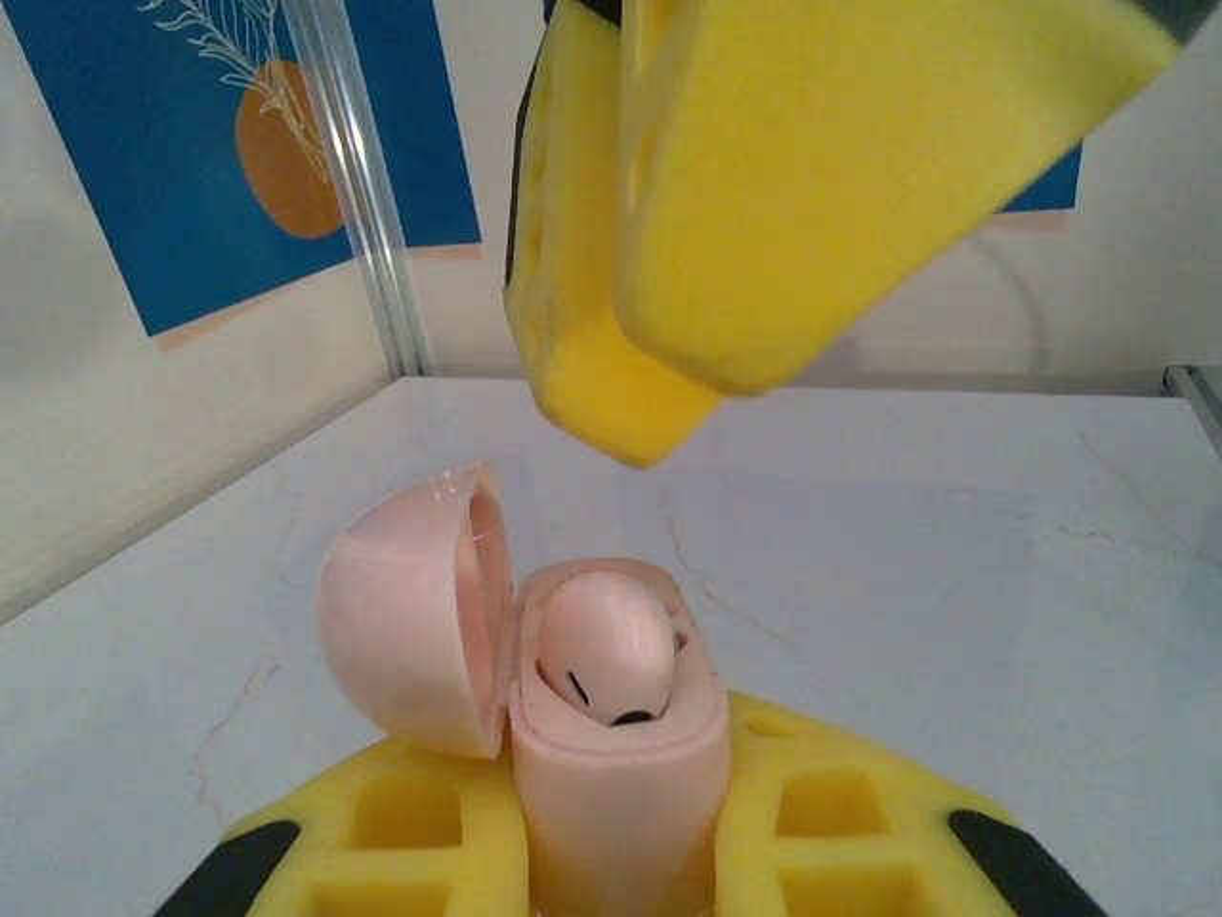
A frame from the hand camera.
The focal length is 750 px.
> Does nudging the lid toward the right edge of the picture mean closing in on the pale pink earbud at column 604, row 629 sideways?
yes
> Measured horizontally, which is nearer the right border of the photo: the pale pink earbud at column 604, row 629 or the lid?
the pale pink earbud
